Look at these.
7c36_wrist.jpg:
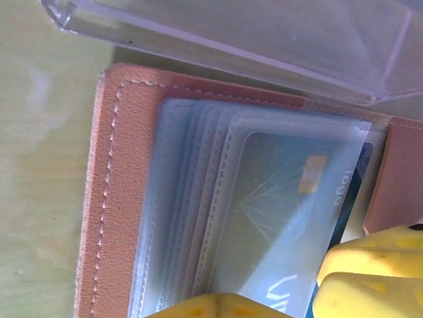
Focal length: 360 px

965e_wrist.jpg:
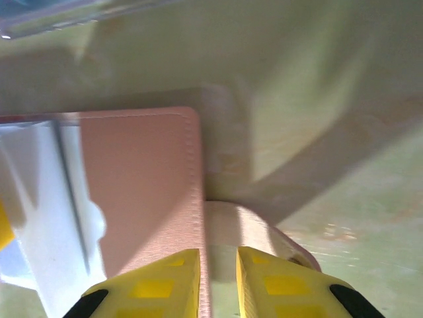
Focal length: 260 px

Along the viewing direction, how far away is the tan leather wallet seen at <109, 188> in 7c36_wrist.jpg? about 0.075 m
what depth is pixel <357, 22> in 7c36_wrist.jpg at about 0.110 m
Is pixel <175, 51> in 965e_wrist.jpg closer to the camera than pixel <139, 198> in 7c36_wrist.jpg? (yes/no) no
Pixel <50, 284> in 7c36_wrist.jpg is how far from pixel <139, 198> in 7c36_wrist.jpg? about 0.029 m
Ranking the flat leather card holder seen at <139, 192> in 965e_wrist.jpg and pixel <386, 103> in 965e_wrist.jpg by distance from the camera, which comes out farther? the flat leather card holder seen at <139, 192> in 965e_wrist.jpg
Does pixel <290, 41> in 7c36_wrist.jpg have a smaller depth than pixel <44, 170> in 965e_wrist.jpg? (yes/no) yes
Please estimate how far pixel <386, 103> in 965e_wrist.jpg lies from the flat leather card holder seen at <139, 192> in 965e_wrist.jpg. about 0.104 m
